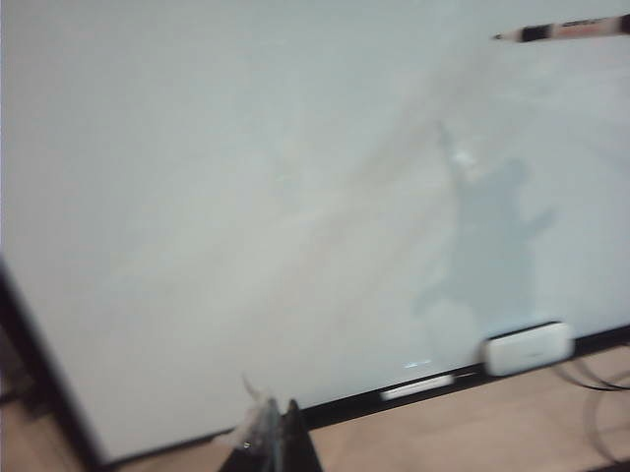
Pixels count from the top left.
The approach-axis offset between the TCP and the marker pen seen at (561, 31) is 347 mm.
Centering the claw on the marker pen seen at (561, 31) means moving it 204 mm right and 48 mm up.
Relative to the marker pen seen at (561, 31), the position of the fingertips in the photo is lower.
